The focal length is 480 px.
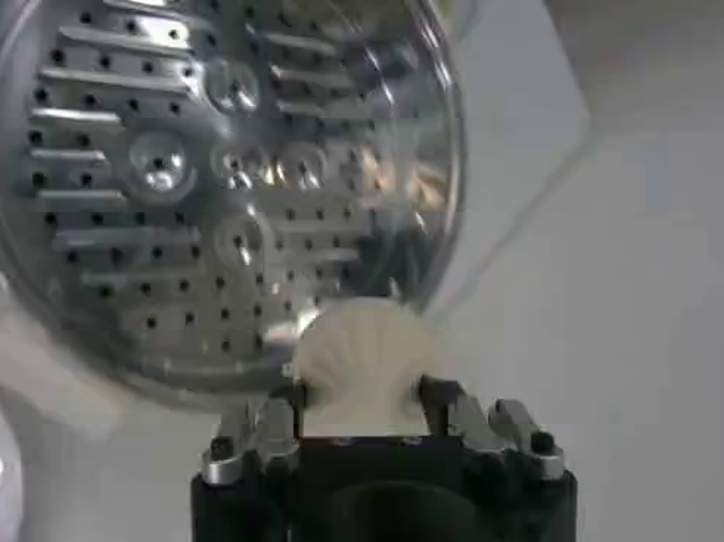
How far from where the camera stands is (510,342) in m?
0.666

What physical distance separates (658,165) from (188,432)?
65.7cm

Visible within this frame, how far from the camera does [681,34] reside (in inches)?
33.02

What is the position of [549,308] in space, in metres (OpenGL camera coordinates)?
(0.255, -0.052, -0.666)

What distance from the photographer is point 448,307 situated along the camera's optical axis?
2.097 ft

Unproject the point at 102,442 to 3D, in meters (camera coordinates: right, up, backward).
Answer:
(-0.239, -0.157, -0.426)

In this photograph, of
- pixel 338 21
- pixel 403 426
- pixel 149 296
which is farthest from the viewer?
pixel 338 21

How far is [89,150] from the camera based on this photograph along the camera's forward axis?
0.909 ft

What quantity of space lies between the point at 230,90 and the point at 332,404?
0.231 metres

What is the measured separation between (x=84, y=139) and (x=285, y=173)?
130 mm

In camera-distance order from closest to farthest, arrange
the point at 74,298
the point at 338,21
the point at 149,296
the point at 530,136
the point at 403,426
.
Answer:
the point at 403,426
the point at 74,298
the point at 149,296
the point at 338,21
the point at 530,136

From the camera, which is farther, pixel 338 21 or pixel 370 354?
pixel 338 21

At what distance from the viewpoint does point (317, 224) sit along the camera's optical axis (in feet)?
1.185

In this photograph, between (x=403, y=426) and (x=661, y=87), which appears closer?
(x=403, y=426)

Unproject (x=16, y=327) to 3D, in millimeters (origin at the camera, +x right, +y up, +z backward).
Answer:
(-170, -28, -227)

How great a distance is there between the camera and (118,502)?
0.437 meters

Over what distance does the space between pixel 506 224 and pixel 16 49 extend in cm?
59.1

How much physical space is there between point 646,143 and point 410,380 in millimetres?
643

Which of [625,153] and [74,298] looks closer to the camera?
[74,298]

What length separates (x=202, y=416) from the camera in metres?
0.483

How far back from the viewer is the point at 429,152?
0.366m

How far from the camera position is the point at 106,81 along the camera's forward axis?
0.280 meters

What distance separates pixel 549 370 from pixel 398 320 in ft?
1.742
